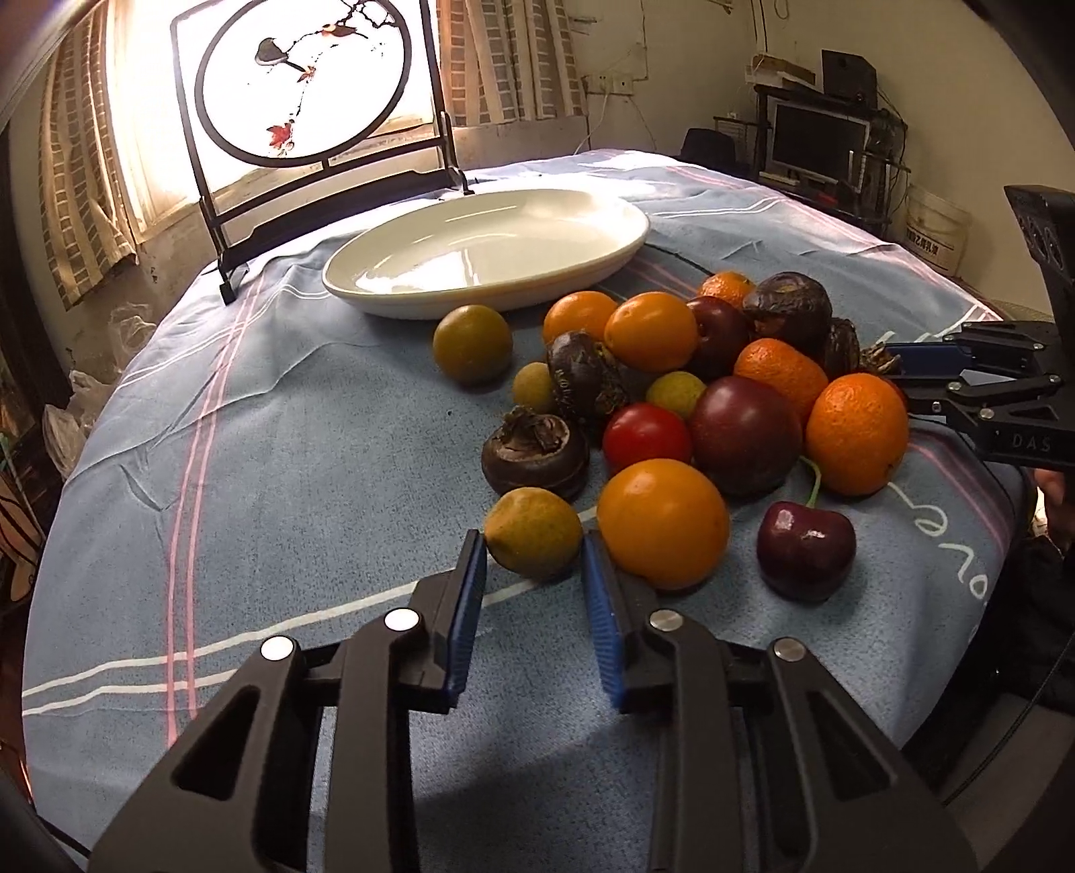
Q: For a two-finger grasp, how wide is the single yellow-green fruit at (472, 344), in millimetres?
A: 38 millimetres
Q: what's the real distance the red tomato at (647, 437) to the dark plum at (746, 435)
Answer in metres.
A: 0.032 metres
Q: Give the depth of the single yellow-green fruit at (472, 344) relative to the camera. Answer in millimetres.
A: 181 millimetres
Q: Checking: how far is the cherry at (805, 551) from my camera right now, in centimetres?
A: 8.5 centimetres
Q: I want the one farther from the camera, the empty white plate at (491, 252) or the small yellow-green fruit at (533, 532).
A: The empty white plate
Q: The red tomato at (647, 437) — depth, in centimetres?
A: 12.8 centimetres
